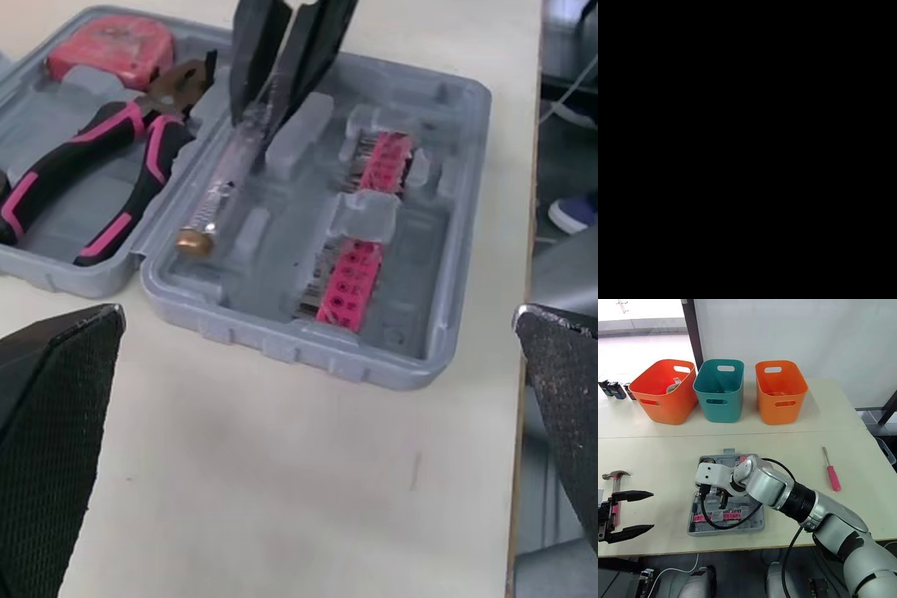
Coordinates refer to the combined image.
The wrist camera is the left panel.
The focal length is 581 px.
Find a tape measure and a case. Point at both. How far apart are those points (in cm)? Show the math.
Tape measure: at (107, 49), depth ≈ 31.7 cm
Case: at (282, 355), depth ≈ 20.8 cm
Gap in the image plane ≈ 18.0 cm
Depth gap = 31.7 − 20.8 = 10.9 cm
Distance = √(gap in the image plane² + depth gap²) = √(18.0² + 10.9²) = 21.0 cm
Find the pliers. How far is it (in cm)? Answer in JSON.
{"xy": [68, 160], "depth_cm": 25.6}
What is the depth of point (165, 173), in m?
0.26
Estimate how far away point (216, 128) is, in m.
0.28
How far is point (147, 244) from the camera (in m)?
0.23
